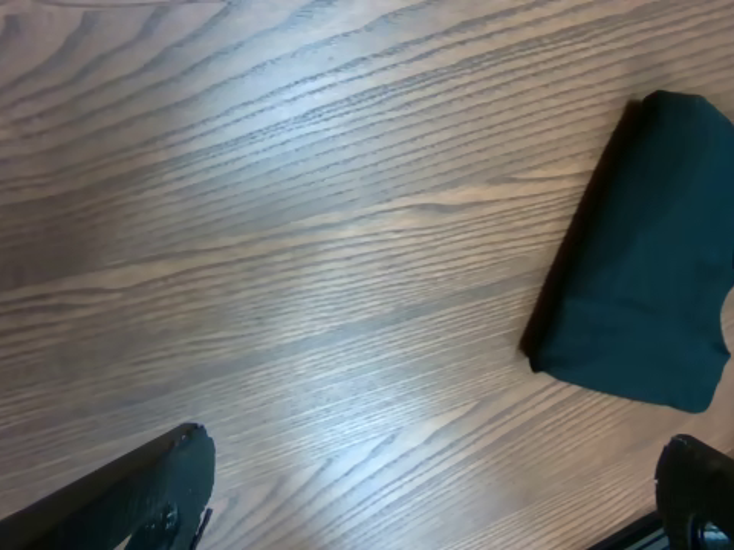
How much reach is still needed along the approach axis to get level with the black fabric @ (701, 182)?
~28.4 cm
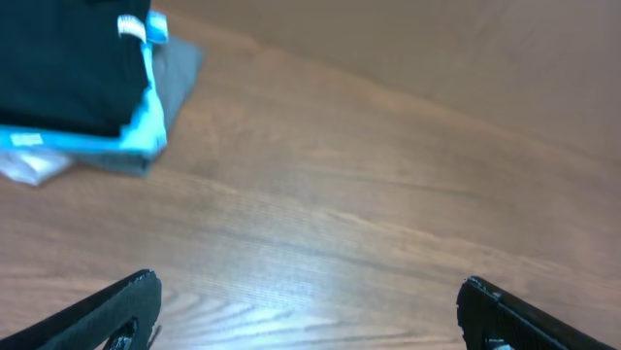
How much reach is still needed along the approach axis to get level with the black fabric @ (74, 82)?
~27.2 cm
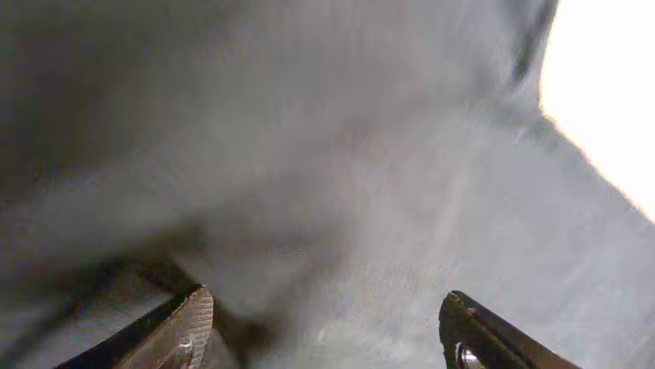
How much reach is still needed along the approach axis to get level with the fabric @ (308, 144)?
~5.5 cm
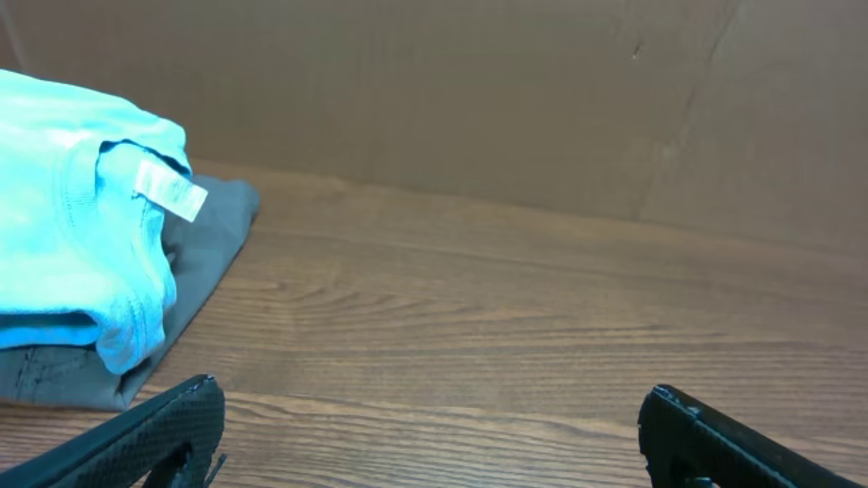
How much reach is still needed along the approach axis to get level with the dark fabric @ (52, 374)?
~11.8 cm
